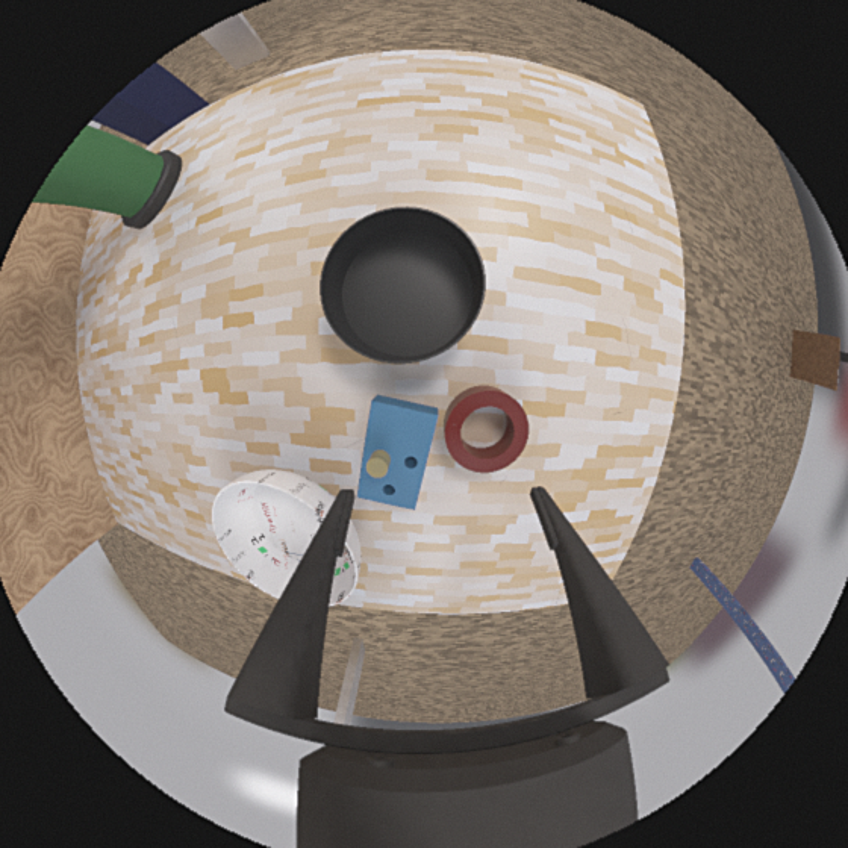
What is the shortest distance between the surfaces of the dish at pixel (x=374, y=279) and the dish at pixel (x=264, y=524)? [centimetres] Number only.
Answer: 9
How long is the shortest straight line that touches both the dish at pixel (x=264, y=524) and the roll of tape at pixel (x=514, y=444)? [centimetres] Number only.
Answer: 8
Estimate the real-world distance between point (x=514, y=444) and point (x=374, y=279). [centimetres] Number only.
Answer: 13
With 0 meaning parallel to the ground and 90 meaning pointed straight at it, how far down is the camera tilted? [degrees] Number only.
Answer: 73
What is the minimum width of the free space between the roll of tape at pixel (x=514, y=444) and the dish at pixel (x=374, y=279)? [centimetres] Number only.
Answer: 3
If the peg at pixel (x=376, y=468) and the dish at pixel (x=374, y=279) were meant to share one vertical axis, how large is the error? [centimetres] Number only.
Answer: 10
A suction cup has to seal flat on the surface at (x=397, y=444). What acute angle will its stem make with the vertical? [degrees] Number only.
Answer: 0
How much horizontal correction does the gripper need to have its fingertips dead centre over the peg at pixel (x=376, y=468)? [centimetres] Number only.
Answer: 4
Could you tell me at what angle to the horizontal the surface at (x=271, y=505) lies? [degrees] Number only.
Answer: 0
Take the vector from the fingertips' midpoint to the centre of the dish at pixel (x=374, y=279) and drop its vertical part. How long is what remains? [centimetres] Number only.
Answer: 9
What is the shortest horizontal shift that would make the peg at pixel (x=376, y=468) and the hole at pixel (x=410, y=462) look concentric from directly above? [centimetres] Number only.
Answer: 2
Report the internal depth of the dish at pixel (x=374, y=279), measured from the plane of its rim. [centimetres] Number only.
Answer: 3
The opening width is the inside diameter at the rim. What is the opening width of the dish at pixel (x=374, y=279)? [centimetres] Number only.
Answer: 8
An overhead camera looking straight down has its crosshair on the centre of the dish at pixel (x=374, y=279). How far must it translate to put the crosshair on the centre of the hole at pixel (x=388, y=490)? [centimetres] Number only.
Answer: 12
